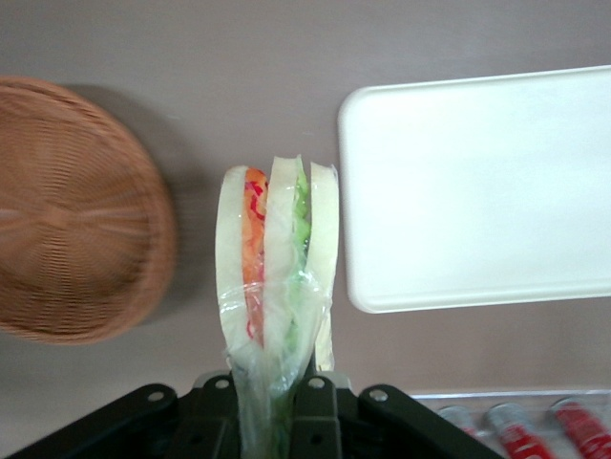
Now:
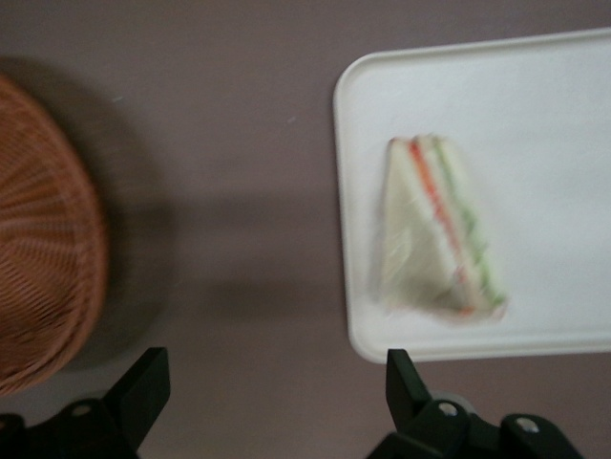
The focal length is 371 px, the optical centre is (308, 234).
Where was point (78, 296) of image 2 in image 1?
[153, 268]
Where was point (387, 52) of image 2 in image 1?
[379, 84]
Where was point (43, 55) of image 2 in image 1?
[117, 85]
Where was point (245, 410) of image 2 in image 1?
hidden
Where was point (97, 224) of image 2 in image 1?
[167, 214]
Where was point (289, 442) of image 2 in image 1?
hidden
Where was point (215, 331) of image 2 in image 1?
hidden
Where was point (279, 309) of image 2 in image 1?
hidden
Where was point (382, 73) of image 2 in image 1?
[375, 100]
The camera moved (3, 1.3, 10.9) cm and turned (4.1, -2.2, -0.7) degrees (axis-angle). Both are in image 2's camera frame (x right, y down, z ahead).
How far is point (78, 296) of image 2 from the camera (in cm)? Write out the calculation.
Match in image 1: (153, 268)
Lens distortion: small
Without the rotation = (153, 268) rotated by (-4.1, 2.2, 0.7) degrees = (168, 292)
Disparity in x = 168 - 78 = 90 px
Pixels from centre = 168 - 308 = -140 px
Depth = (focal length × move right - pixels from centre × move ahead) / disparity = (371 × 3 - (-140) × 10.9) / 90 = (1113 - (-1526)) / 90 = 2639 / 90 = 29.3 cm
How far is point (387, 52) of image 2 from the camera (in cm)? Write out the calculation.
Match in image 1: (379, 84)
Lens distortion: small
Without the rotation = (379, 84) rotated by (-4.1, 2.2, 0.7) degrees = (393, 114)
Disparity in y = 114 - 52 = 62 px
Pixels from centre = 114 - 234 = -120 px
Depth = (focal length × move down - pixels from centre × move ahead) / disparity = (371 × 1.3 - (-120) × 10.9) / 62 = (482.3 - (-1308)) / 62 = 1790.3 / 62 = 28.9 cm
